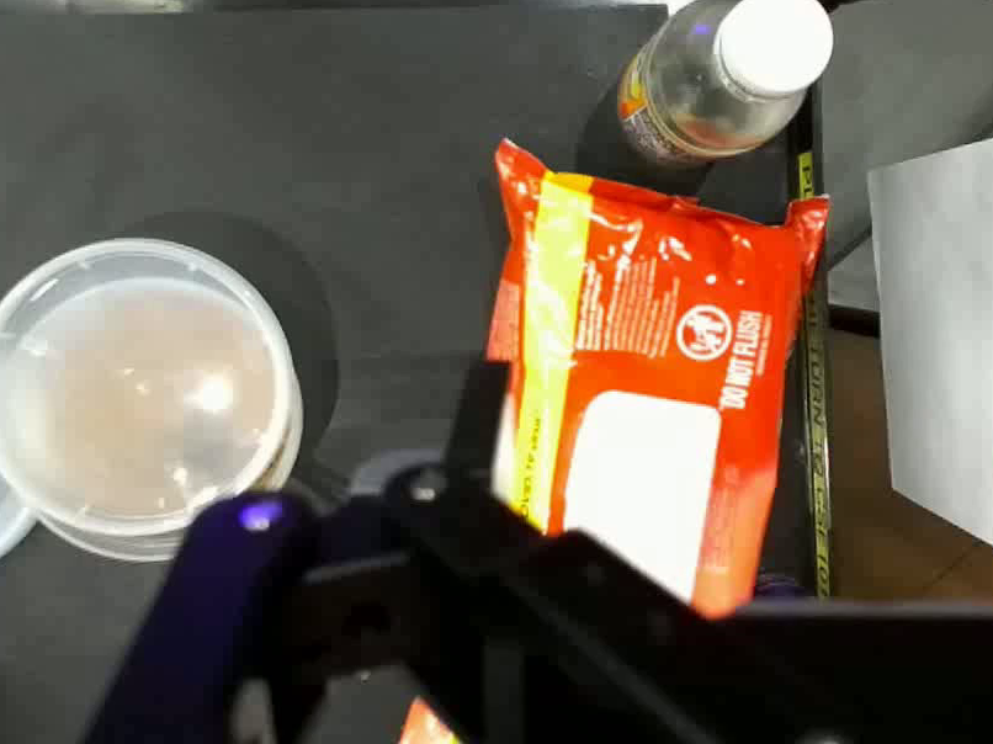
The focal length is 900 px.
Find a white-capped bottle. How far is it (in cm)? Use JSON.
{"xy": [726, 68], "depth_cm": 29.9}
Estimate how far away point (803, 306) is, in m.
0.417
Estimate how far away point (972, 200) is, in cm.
48.3
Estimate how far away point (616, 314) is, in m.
0.381
